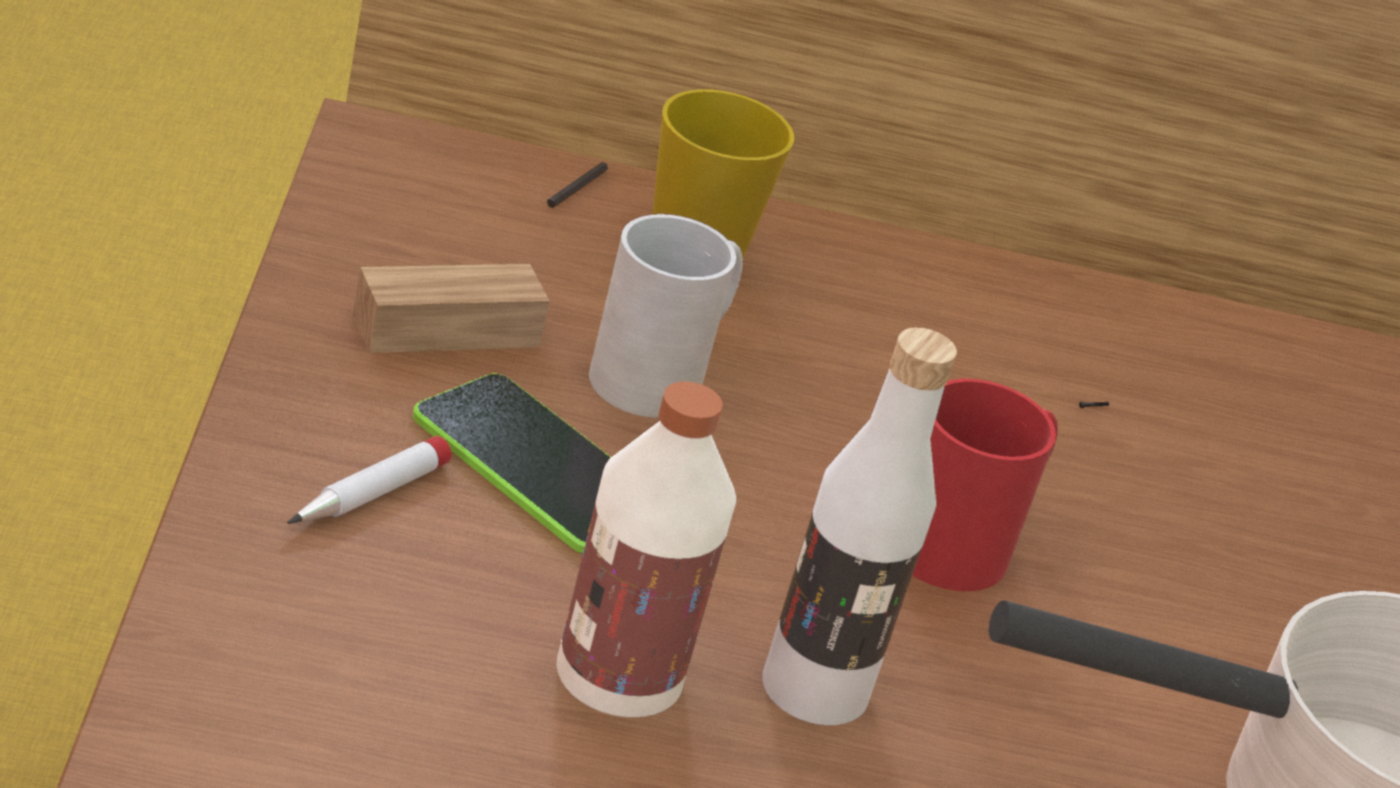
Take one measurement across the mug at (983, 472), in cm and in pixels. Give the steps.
Physical size ≈ 12.3 cm
Endpoints: (951, 589), (1007, 387)
Apparent size = √((1007 − 951)² + (589 − 387)²) = 210 px
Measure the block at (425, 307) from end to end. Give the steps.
Physical size ≈ 12.0 cm
Endpoints: (353, 310), (548, 304)
Apparent size = √((548 − 353)² + (310 − 304)²) = 195 px
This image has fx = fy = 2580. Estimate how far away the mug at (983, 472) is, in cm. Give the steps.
Depth = focal length × physical size ÷ apparent size = 2580 × 12.3 ÷ 210 = 151.1 cm
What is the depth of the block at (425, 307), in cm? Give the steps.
Depth = focal length × physical size ÷ apparent size = 2580 × 12.0 ÷ 195 = 158.8 cm
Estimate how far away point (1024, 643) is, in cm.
130.2
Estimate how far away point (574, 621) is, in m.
1.349
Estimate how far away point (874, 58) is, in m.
2.057
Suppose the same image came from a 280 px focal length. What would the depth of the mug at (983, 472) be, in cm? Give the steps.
Depth = focal length × physical size ÷ apparent size = 280 × 12.3 ÷ 210 = 16.4 cm
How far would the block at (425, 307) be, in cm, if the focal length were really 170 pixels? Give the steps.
Depth = focal length × physical size ÷ apparent size = 170 × 12.0 ÷ 195 = 10.5 cm
